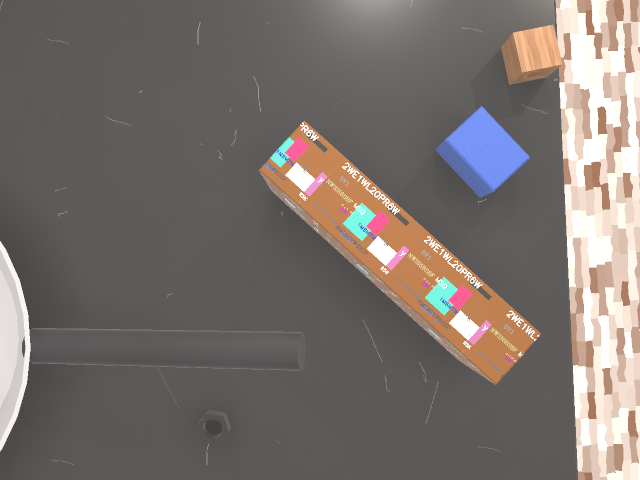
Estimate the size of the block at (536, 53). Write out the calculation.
Real size ≈ 3.5 cm
Edge pixels: (504, 60), (558, 49)
Apparent size = sqrt((558 - 504)^2 + (60 - 49)^2) = 55 px
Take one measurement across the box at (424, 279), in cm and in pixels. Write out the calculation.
Real size ≈ 16.9 cm
Edge pixels: (278, 148), (515, 361)
Apparent size = sqrt((515 - 278)^2 + (361 - 148)^2) = 319 px
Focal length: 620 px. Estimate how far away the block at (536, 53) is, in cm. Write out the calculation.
Depth = focal length * real size / apparent size = 620 * 3.5 / 55 = 39.5 cm
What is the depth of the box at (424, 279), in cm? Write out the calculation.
Depth = focal length * real size / apparent size = 620 * 16.9 / 319 = 32.8 cm
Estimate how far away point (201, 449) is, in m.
0.415
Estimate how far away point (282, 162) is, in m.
0.329
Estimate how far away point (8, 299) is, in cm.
41.5
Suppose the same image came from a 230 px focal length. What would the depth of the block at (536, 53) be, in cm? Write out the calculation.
Depth = focal length * real size / apparent size = 230 * 3.5 / 55 = 14.6 cm
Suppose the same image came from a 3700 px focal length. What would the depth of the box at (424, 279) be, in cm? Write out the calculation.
Depth = focal length * real size / apparent size = 3700 * 16.9 / 319 = 196.0 cm
